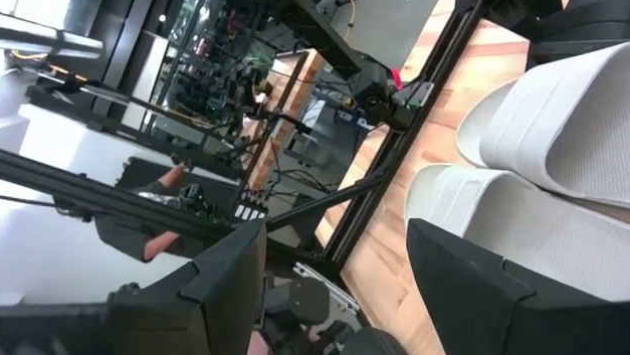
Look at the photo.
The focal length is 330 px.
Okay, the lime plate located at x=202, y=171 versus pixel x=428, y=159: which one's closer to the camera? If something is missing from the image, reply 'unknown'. unknown
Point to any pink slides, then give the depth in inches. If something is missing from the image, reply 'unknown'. unknown
By what amount is pixel x=84, y=44 deeper than the grey slides located at x=557, y=148? (in inches)
If something is missing from the image, reply 'unknown'. By about 116.3 inches.
